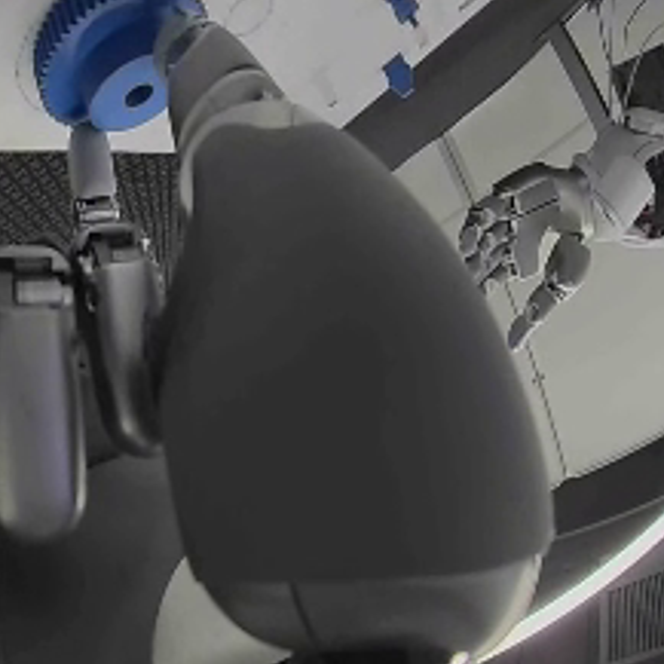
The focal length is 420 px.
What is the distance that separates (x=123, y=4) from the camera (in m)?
0.083

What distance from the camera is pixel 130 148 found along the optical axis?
18.6 cm

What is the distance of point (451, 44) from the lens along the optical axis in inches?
15.63

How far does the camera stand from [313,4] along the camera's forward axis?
165mm

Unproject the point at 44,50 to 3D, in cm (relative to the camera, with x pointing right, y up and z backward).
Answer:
(-7.4, 5.9, -8.0)

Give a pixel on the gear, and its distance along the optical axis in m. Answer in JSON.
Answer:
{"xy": [108, 44], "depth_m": 0.088}

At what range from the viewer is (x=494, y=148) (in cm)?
132.0

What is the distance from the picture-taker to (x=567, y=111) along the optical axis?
3.860ft

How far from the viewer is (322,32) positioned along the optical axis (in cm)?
19.5

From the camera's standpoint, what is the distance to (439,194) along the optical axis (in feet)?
4.713

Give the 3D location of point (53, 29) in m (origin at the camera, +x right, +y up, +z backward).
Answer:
(-0.070, 0.062, -0.077)
